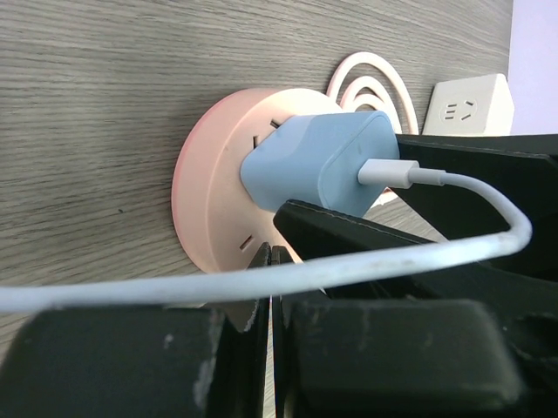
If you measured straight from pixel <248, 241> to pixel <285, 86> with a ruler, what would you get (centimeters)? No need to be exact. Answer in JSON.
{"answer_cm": 10}
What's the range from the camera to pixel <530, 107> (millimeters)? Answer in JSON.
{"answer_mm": 531}
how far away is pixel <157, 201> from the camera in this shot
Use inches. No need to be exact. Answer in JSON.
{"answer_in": 6}
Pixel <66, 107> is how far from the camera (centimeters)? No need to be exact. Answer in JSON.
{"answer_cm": 12}
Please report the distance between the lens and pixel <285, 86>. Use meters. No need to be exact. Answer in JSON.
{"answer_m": 0.19}
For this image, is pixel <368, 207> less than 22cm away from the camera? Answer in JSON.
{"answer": true}
